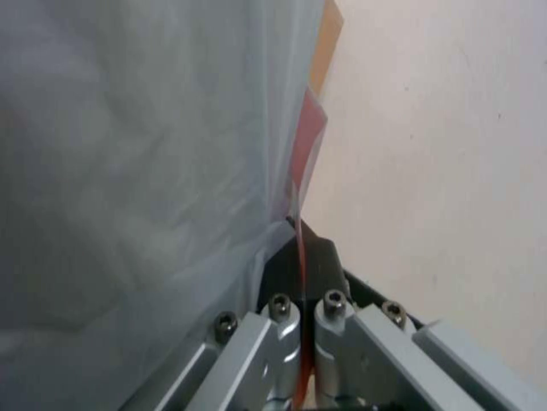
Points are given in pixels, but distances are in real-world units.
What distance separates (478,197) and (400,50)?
307 mm

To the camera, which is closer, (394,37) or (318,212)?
(394,37)

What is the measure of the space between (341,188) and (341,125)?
0.388ft

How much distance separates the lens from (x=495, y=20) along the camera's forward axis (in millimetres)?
526

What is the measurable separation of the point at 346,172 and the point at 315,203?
0.331 feet

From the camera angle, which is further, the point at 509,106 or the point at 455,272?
the point at 455,272

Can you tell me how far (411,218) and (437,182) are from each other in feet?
0.282

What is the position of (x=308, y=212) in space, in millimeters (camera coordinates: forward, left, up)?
(742, -86, -15)

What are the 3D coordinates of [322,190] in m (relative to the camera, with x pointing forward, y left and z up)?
(0.714, -0.120, 0.026)

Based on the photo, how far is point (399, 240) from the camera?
702 millimetres

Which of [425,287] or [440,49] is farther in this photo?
[425,287]

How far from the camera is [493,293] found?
0.683m

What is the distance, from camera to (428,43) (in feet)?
1.846

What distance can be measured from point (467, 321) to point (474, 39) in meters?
0.520

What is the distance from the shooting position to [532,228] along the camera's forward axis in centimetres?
61.8

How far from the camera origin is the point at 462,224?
25.68 inches

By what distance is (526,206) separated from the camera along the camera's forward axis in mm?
607

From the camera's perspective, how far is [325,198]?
71.9 cm

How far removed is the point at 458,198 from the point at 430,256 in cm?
12.7

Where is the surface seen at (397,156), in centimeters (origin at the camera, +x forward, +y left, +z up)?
(64.3, -28.2, 8.3)

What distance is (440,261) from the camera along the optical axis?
69.3 cm
